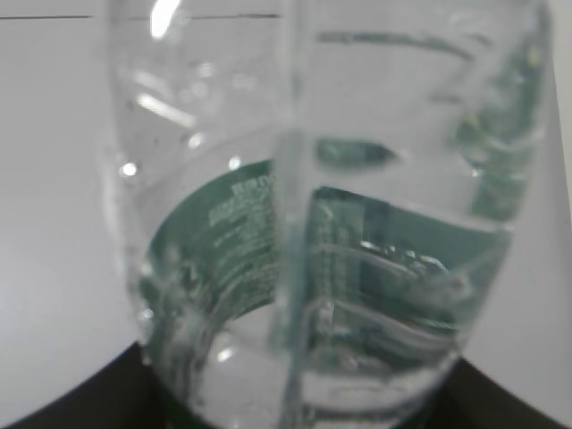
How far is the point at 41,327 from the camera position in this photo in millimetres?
291

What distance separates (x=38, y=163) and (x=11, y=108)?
4.8 cm

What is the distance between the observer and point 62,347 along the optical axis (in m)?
0.292

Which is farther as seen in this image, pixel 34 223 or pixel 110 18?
pixel 110 18

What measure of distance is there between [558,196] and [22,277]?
1.285 ft

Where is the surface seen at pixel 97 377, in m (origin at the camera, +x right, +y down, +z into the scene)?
(-0.033, 0.032, 0.079)

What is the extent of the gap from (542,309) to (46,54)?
0.418 m

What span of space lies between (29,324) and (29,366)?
26 millimetres

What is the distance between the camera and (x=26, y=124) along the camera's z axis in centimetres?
32.2

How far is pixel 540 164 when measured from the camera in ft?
1.165

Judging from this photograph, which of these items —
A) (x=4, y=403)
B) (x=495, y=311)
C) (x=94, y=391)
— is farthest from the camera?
(x=495, y=311)

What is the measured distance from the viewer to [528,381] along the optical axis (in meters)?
0.314

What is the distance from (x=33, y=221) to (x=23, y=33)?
5.87 inches

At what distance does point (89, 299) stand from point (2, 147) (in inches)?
4.99

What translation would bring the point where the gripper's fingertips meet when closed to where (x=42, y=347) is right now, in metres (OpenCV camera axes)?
(-0.161, 0.064, 0.168)

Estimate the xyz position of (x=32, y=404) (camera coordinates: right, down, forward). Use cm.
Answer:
(-16.1, 12.9, 28.0)

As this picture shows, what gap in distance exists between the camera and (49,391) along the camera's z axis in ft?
0.932

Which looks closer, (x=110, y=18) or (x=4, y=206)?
(x=4, y=206)

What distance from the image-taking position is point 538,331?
32.3 centimetres

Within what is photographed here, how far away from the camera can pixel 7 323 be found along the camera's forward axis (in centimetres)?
28.9

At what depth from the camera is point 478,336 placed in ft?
1.056

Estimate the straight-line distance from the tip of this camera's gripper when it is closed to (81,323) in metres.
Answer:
0.230

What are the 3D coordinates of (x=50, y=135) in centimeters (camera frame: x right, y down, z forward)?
(-17.1, -4.7, 32.2)

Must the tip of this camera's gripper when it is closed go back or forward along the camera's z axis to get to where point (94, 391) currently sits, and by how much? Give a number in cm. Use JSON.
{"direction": "back", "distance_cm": 4.7}

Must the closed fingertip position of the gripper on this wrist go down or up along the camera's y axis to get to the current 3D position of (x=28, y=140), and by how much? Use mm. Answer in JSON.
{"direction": "up", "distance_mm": 74}

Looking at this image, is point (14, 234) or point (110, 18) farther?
point (110, 18)

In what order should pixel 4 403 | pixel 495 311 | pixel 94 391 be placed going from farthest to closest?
1. pixel 495 311
2. pixel 4 403
3. pixel 94 391
